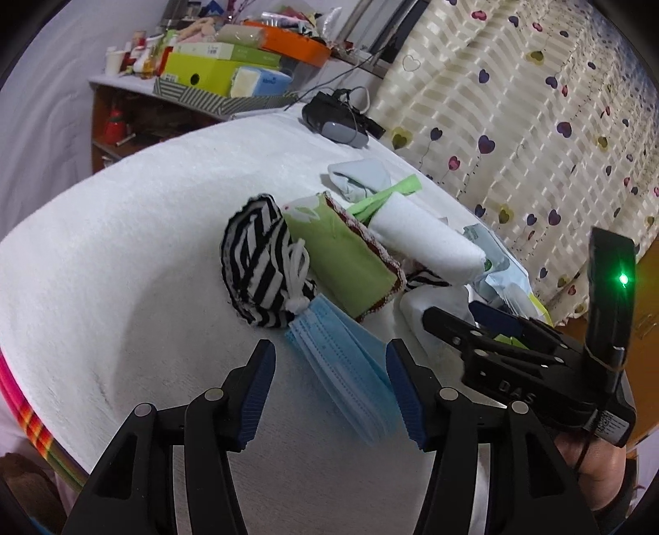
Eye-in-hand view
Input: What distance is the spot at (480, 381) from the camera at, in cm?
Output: 10.6
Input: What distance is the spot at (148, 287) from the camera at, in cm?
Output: 12.5
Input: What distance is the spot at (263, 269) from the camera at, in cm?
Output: 12.4
